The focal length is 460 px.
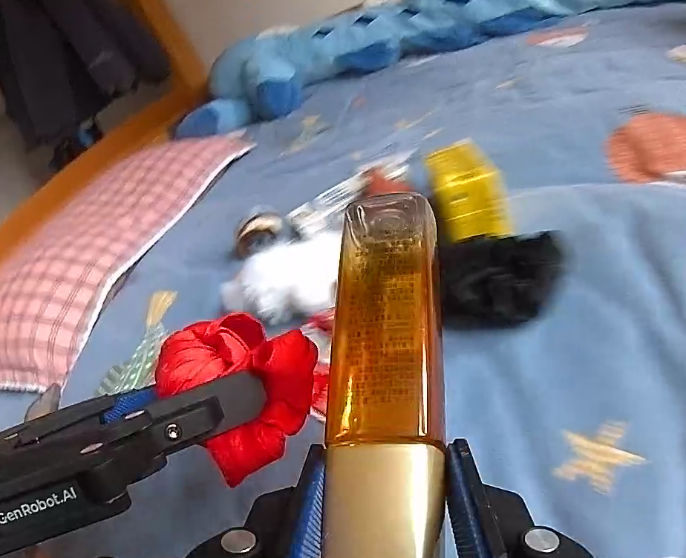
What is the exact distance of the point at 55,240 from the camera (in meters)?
0.606

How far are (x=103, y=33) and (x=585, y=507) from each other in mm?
1388

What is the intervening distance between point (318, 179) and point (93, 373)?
364mm

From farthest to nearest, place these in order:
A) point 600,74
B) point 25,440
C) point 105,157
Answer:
1. point 105,157
2. point 600,74
3. point 25,440

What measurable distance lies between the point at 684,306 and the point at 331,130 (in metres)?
0.721

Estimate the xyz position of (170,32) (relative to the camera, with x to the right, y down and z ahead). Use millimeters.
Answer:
(-562, -807, 1243)

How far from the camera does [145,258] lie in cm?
62.5

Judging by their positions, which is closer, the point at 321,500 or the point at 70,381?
the point at 321,500

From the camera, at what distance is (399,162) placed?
512mm

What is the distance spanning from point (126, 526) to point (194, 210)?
571 mm

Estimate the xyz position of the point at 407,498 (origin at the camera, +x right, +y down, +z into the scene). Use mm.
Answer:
(14, 48, 91)

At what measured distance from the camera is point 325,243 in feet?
1.130

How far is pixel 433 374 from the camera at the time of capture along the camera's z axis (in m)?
0.110

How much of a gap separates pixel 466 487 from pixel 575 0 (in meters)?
1.129

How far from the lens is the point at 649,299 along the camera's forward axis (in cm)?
20.9

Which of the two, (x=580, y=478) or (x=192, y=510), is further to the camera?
(x=192, y=510)

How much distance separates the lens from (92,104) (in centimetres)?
107.3

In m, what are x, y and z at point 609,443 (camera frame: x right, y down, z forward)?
(0.118, 0.071, 0.168)

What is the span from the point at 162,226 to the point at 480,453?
2.080 ft

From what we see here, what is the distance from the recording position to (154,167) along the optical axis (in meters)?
0.787

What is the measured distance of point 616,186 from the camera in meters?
0.304

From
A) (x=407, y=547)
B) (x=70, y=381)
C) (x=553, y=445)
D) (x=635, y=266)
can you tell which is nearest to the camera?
(x=407, y=547)

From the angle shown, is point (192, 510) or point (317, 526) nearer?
point (317, 526)
